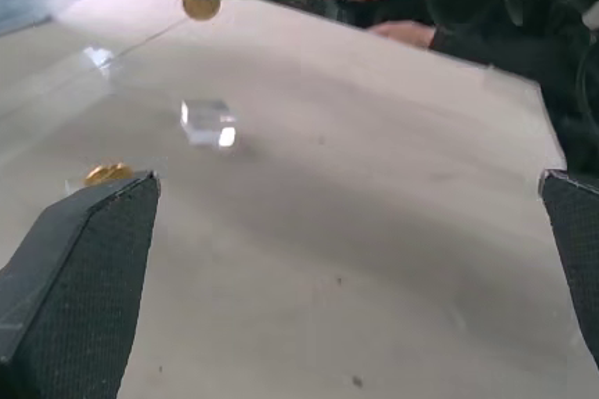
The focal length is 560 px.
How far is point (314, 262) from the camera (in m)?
0.278
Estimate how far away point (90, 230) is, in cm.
7.3
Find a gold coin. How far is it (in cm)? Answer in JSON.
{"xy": [200, 4], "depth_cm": 35.0}
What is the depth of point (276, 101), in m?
0.448
